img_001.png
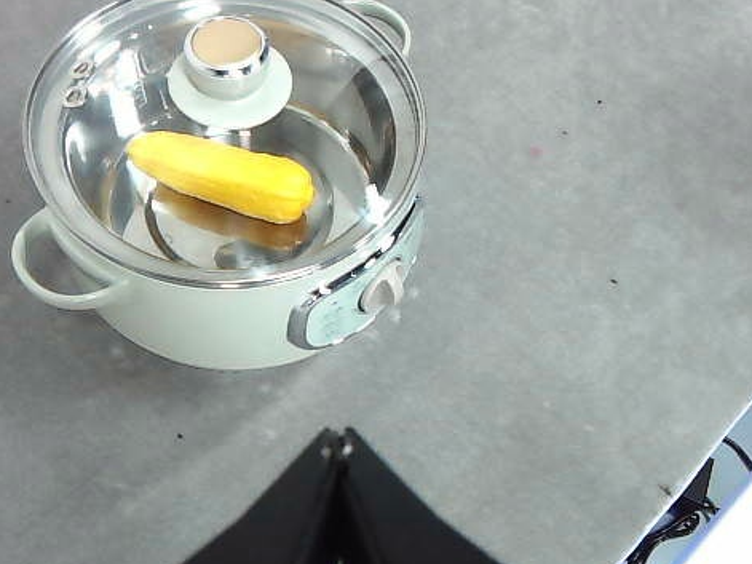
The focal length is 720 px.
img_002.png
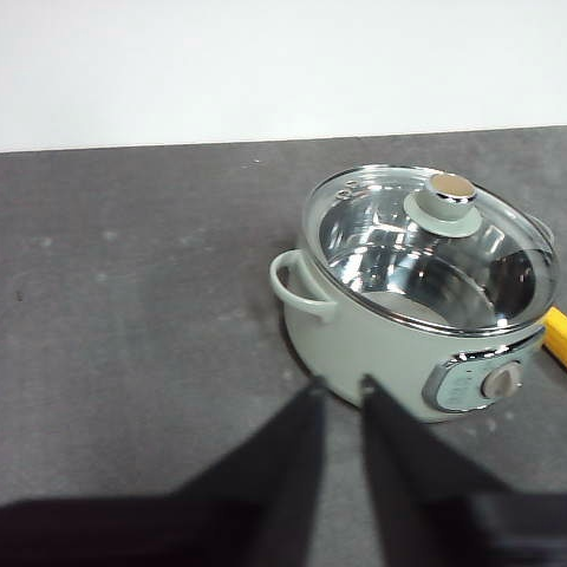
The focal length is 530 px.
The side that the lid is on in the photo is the right.
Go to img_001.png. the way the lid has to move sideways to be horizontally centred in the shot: right.
